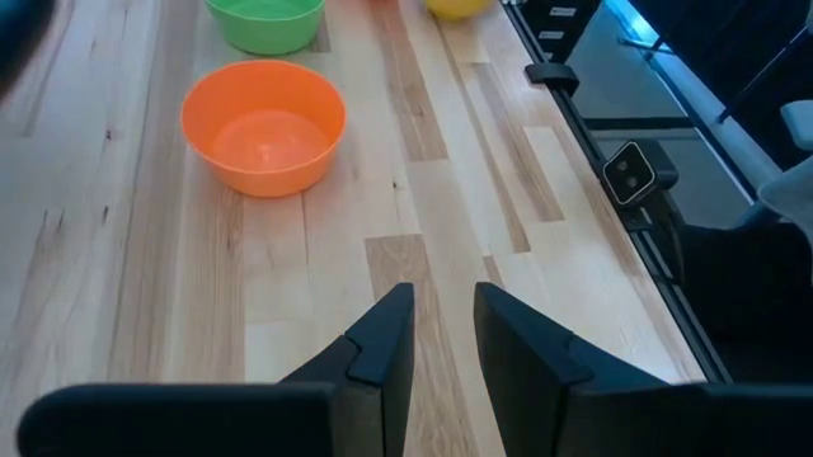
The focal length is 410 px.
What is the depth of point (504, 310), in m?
0.087
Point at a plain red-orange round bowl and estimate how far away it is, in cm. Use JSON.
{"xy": [263, 113], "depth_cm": 35.8}
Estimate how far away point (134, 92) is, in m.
0.356
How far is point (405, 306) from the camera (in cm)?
8.8
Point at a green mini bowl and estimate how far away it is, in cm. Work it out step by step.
Location: (269, 27)
Edge pixels: (220, 27), (318, 27)
Apparent size = 318 − 220 = 98 px
Actual size ≈ 9.1 cm
Depth = focal length × actual size ÷ apparent size = 410 × 9.1 ÷ 98 = 38.1 cm
